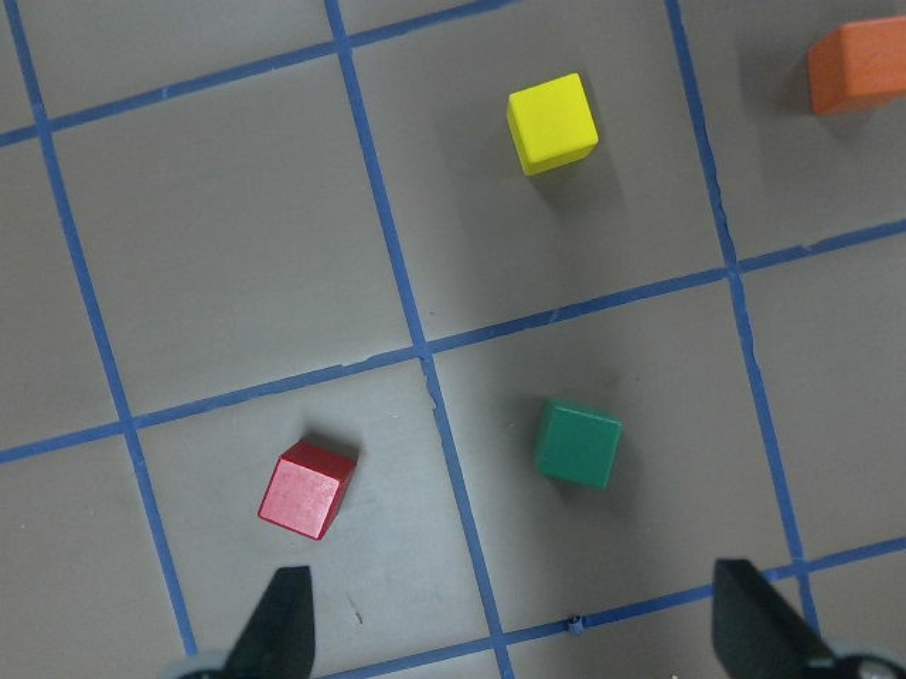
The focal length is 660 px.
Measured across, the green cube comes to 5.4 centimetres.
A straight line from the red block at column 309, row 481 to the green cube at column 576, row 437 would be 18.8 centimetres long.
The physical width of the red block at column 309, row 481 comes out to 5.1 centimetres.
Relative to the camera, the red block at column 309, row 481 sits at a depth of 45.7 centimetres.
